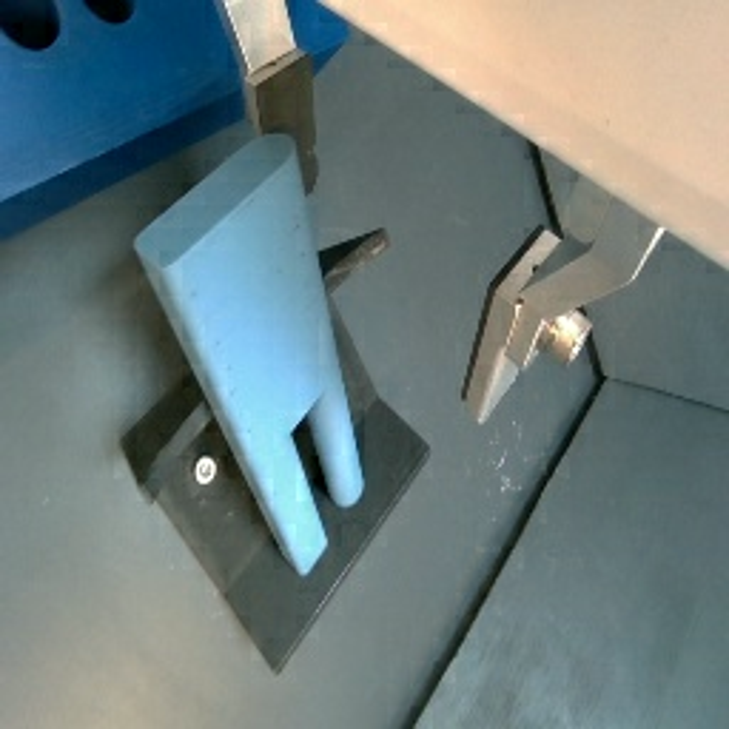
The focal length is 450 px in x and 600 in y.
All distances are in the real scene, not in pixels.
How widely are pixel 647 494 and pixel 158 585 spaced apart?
36.5cm

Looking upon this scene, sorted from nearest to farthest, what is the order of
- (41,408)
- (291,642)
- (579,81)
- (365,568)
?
1. (579,81)
2. (41,408)
3. (291,642)
4. (365,568)

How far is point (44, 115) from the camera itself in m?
0.144

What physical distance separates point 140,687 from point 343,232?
20.6 centimetres

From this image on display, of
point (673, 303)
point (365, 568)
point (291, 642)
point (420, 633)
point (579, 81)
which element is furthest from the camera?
point (673, 303)

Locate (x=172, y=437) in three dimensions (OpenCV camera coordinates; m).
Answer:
(-0.065, 0.019, 0.156)

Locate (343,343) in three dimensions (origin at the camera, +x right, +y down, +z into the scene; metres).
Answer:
(-0.007, -0.009, 0.258)

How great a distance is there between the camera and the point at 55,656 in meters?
0.191

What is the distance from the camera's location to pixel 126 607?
0.675 ft

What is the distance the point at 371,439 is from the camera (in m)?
0.258

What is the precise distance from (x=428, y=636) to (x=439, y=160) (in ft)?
0.809

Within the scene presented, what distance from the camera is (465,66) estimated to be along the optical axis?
7.8 centimetres

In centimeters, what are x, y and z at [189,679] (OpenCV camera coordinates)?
(-8.4, 11.9, 22.2)

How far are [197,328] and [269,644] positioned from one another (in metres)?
0.138

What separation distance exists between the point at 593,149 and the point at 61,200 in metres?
0.188

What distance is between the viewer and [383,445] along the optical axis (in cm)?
25.6

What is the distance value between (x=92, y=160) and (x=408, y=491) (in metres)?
0.223

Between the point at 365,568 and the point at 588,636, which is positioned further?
the point at 588,636

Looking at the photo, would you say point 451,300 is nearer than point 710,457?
Yes

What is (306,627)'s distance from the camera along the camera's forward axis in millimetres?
215

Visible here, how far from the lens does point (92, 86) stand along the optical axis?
15.1 centimetres

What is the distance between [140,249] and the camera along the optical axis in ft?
0.385

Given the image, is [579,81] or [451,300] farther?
[451,300]
